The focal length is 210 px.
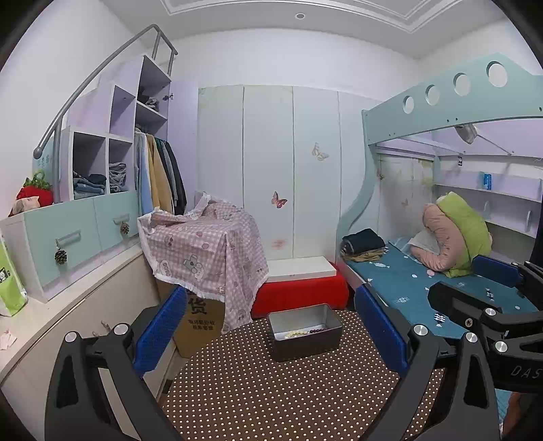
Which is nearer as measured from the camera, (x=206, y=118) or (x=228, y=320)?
(x=228, y=320)

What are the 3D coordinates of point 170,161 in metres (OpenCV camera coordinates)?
(-0.713, -0.460, 1.293)

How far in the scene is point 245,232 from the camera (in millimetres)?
1328

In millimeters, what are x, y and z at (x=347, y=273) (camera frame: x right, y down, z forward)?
(587, 360, 1556)

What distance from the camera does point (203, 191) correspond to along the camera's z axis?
59.07 inches

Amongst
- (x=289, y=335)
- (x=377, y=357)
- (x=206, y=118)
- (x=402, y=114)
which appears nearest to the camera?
(x=377, y=357)

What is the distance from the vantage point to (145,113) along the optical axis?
109.2cm

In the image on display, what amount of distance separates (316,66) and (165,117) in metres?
1.349

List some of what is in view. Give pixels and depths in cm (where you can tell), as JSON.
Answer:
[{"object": "teal sheet", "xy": [424, 289], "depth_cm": 100.9}, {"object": "pink checked cloth", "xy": [206, 247], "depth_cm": 90.5}, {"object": "red bench", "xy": [299, 294], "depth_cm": 145.7}, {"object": "pale bead string", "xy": [296, 333]}, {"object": "cabinet counter", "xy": [51, 315]}, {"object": "dark red bead string", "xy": [318, 330]}]

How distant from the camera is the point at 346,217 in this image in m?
1.717

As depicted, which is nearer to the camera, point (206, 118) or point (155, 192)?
point (155, 192)

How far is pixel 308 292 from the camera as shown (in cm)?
146.1

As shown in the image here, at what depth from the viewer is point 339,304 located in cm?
151.5

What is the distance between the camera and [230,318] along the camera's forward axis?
2.806 feet

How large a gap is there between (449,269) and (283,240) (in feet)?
4.478

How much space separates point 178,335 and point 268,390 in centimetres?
101.5

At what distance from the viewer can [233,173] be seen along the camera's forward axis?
5.230 feet

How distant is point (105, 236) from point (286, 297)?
3.977 feet
